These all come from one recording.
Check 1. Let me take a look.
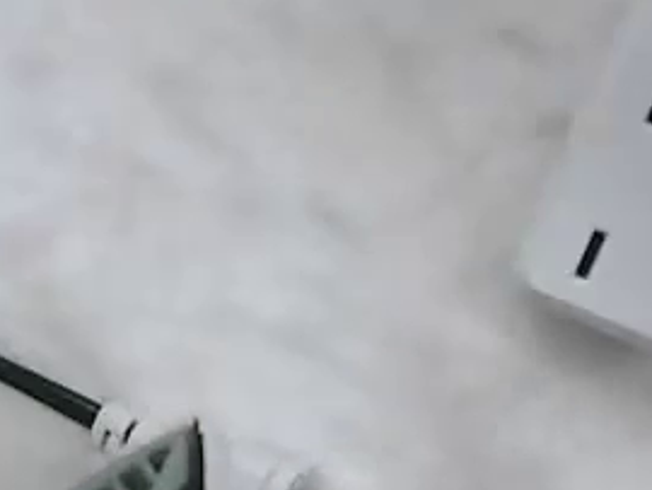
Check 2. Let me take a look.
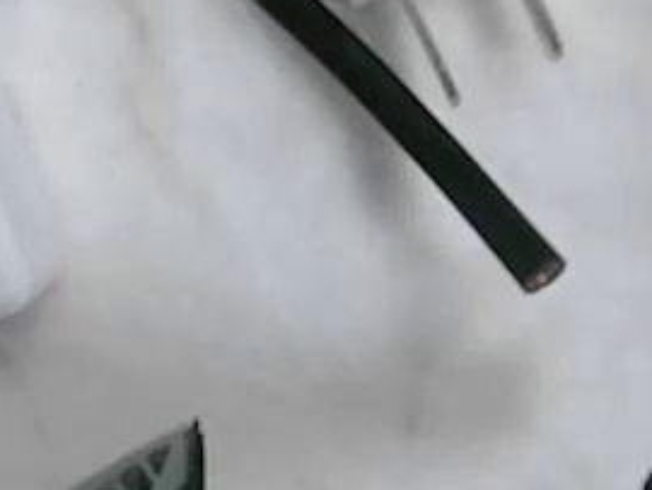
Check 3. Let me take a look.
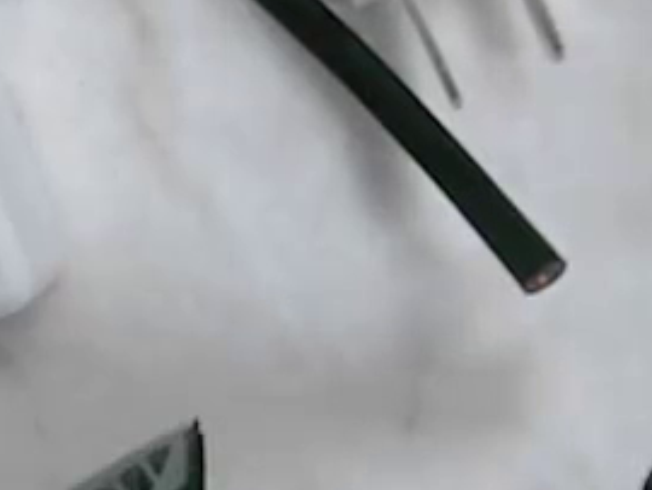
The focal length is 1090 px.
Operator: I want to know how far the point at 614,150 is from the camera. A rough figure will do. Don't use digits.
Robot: Fourteen centimetres.
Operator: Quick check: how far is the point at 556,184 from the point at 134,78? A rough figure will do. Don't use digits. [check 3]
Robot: Five centimetres.
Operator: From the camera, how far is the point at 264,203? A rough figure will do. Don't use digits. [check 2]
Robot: Fourteen centimetres.
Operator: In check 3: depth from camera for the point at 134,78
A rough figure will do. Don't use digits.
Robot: Fourteen centimetres.
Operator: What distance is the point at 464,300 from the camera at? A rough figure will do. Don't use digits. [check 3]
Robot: Fourteen centimetres.
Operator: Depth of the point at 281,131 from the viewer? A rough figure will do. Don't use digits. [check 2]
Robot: Fourteen centimetres.
